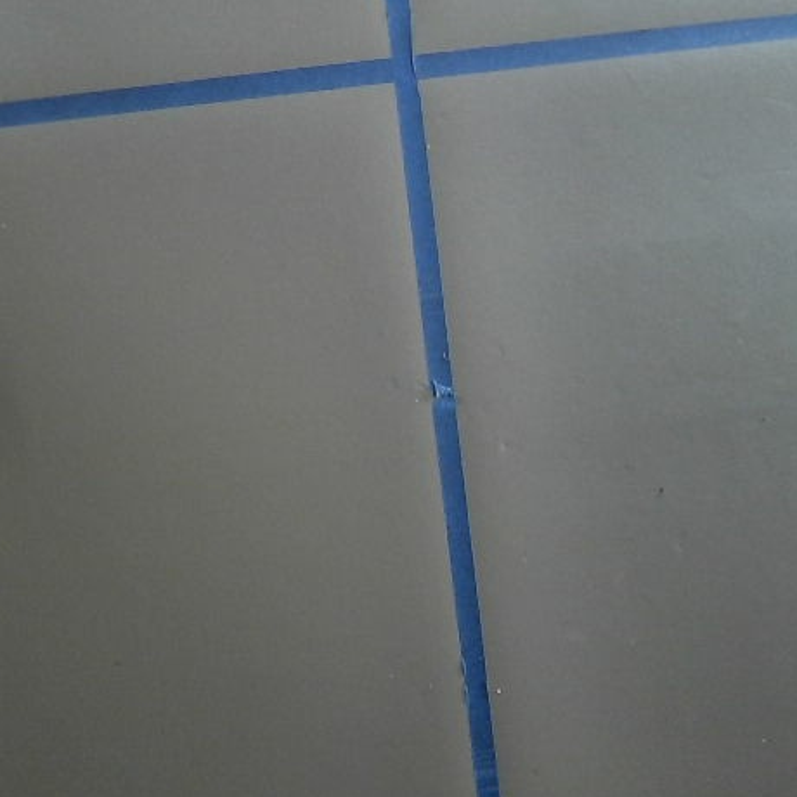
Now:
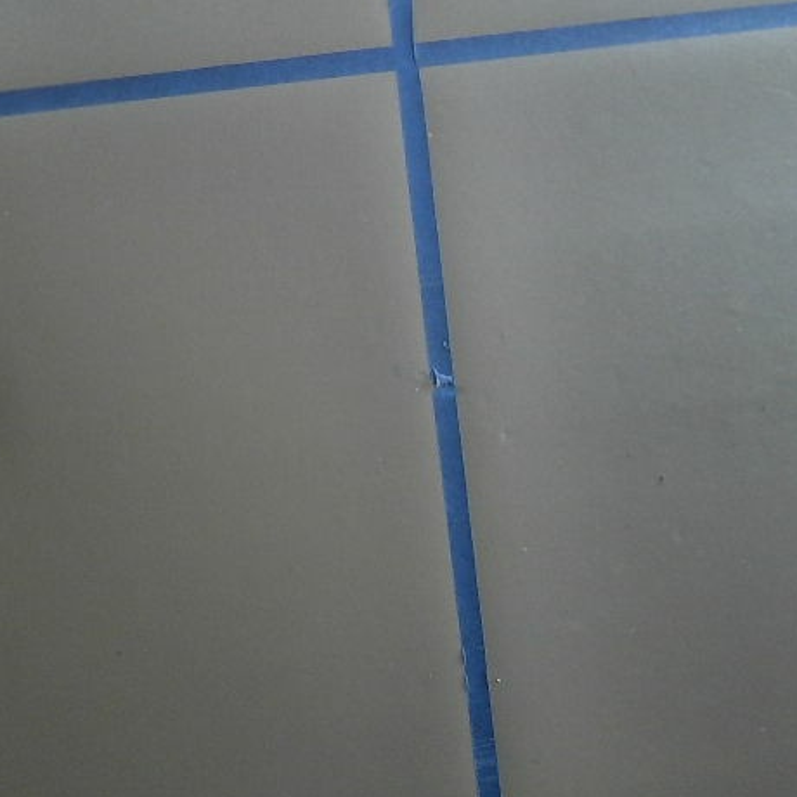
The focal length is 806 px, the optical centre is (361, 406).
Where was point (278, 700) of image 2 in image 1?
[277, 713]
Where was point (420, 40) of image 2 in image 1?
[418, 52]
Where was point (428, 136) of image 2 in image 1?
[428, 147]
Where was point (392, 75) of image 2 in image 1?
[391, 87]
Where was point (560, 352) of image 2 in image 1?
[559, 364]
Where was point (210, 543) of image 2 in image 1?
[209, 555]
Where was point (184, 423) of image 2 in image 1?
[183, 435]
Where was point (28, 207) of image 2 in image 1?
[27, 218]
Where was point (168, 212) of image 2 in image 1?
[167, 224]
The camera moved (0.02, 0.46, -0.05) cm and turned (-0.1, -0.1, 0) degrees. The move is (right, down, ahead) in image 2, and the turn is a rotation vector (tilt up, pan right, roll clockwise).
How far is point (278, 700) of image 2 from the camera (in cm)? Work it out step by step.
Match in image 1: (277, 713)
Lens distortion: small
With the camera's turn undone = (277, 713) rotated by (0.1, 0.1, 0) degrees = (278, 711)
Parallax in y = 711 - 700 = 11 px
Pixels from centre = 711 - 406 = 305 px
Depth = (focal length × move down - pixels from centre × move ahead) / parallax = (806 × 0.46 - 305 × (-0.05)) / 11 = (370.76 - (-15.25)) / 11 = 386.01 / 11 = 35.1 cm
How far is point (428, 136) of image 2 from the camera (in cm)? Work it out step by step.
Match in image 1: (428, 147)
Lens distortion: small
With the camera's turn undone = (428, 147) rotated by (0.1, 0.1, 0) degrees = (429, 145)
Parallax in y = 145 - 136 = 9 px, too small to triangulate
Depth by eye ≈ 33.2 cm
